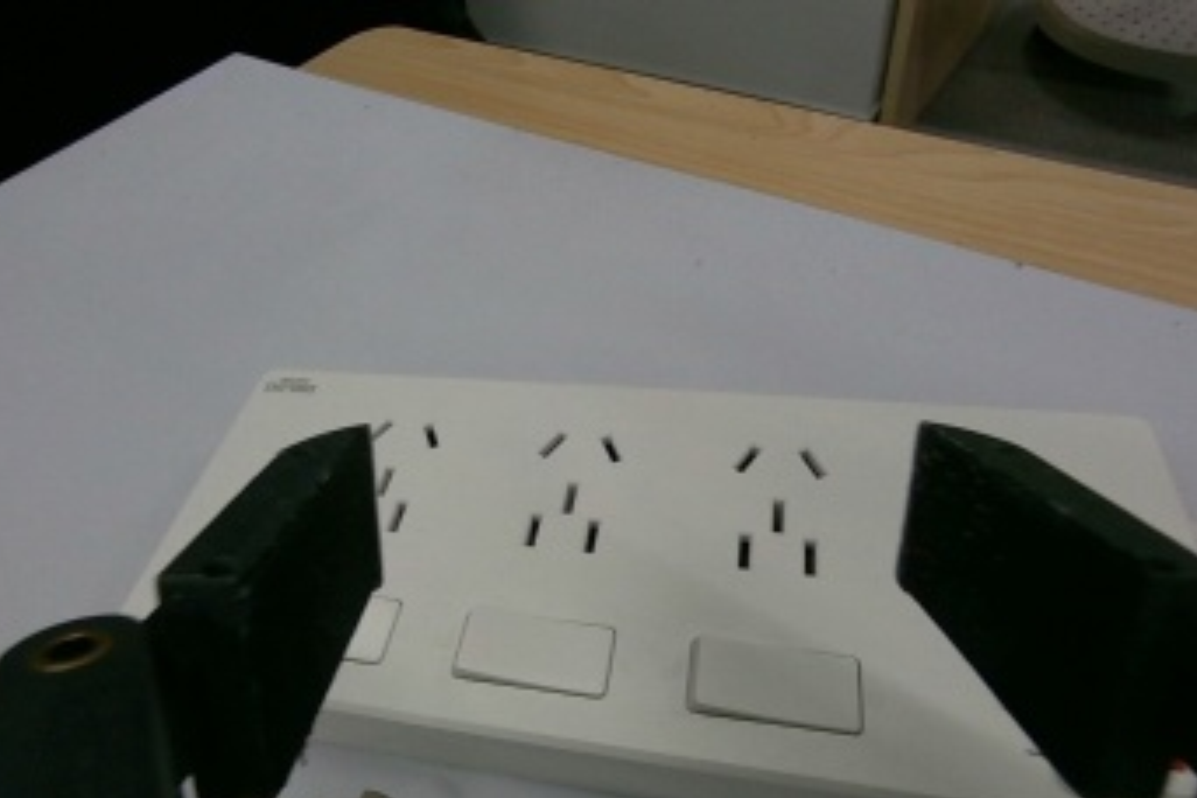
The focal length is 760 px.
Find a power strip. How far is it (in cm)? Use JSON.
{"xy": [642, 631], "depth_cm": 14.4}
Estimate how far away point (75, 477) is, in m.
0.23
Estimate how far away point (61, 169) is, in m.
0.36
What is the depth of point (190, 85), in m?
0.40
